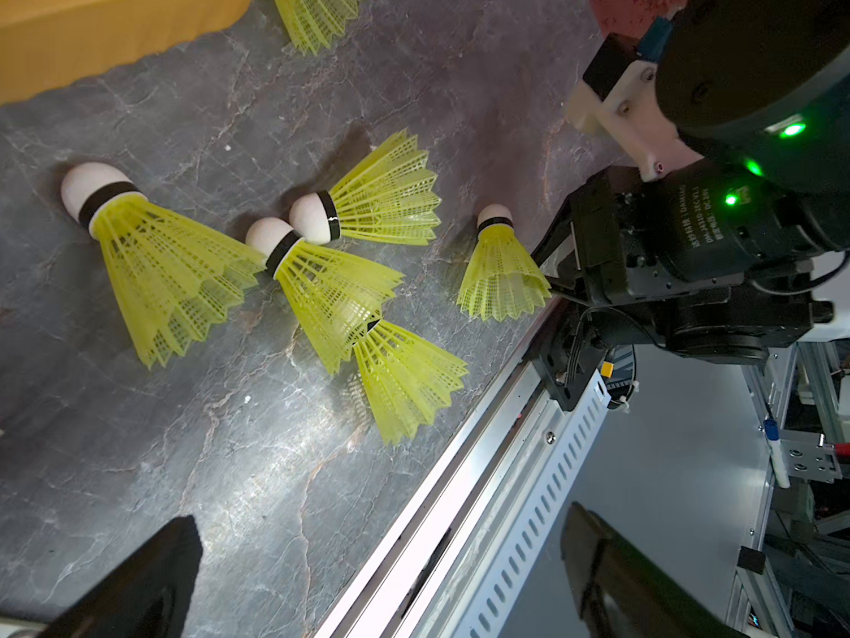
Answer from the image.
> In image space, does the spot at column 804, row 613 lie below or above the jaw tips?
below
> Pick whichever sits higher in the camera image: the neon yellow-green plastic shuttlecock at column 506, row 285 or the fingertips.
the neon yellow-green plastic shuttlecock at column 506, row 285
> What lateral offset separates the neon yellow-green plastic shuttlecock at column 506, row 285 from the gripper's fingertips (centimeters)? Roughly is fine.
right: 9
